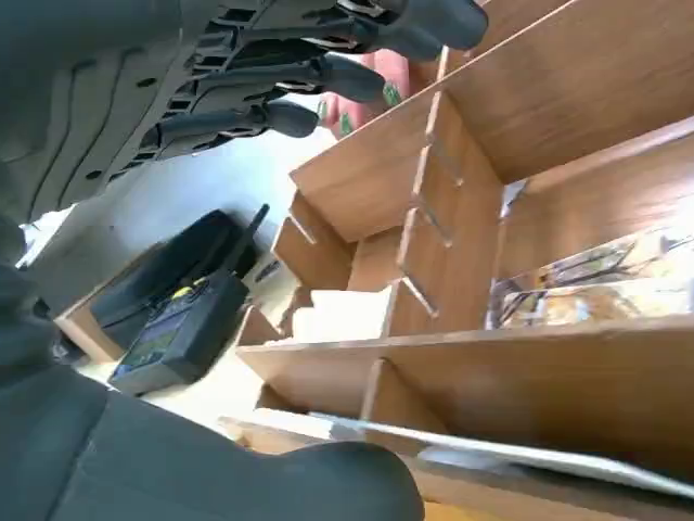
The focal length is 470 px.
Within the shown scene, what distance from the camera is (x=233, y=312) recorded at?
0.528 m

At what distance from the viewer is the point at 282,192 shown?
695mm

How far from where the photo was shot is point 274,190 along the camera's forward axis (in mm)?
697

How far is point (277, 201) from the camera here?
0.709m

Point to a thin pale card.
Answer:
(555,461)

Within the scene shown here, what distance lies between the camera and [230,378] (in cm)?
42.5

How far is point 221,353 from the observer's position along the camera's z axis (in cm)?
49.1
